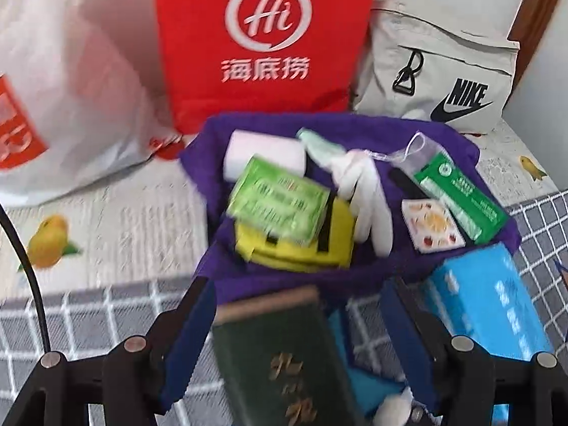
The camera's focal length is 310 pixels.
Q1. Would turning the camera to the left make the grey Nike bag at (428,67) drift toward the edge of the frame?
A1. Yes.

Q2. To move the grey Nike bag at (428,67) closer to the middle of the picture, which way would it have to go, right or left?
A2. Left.

